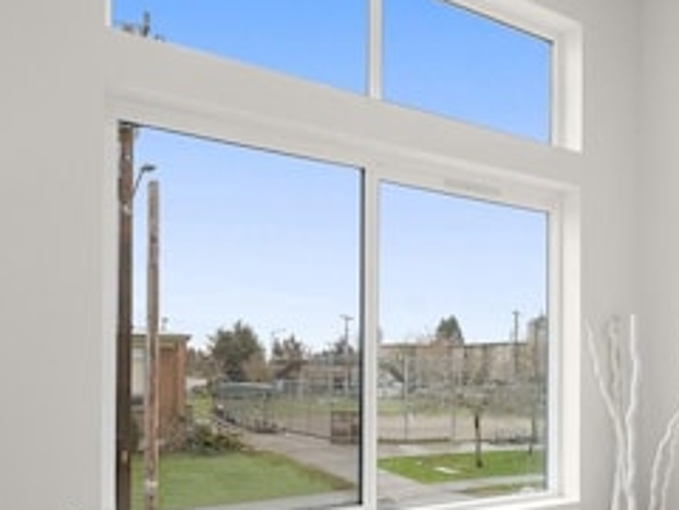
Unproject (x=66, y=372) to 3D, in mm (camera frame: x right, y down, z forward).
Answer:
(-708, 337, 2269)

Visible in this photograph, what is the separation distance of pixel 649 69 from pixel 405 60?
1.17 meters

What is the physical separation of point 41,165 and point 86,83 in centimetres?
27

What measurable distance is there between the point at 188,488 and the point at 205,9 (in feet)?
5.12

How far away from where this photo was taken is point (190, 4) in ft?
9.18

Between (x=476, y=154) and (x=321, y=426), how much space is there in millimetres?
1201

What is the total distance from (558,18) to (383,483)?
6.77 ft

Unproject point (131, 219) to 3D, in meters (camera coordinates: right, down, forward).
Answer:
(-0.61, -0.09, 2.63)

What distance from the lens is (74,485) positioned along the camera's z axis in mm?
2223

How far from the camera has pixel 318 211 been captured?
2913 millimetres

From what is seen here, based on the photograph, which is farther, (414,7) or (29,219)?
(414,7)

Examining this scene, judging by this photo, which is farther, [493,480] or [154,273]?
[493,480]

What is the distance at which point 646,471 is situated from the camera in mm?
3136

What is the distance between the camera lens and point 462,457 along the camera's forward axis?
309cm

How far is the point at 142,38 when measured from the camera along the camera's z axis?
2543 mm

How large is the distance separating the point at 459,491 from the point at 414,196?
47.8 inches

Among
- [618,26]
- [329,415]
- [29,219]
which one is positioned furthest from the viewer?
[618,26]

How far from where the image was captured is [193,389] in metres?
2.63

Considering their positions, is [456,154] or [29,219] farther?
[456,154]

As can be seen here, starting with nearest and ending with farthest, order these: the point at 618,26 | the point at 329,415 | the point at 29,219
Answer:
the point at 29,219, the point at 329,415, the point at 618,26

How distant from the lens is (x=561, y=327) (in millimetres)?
3266

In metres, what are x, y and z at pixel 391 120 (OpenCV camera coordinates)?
(0.22, -0.47, 2.89)

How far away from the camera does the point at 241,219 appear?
2.79 meters
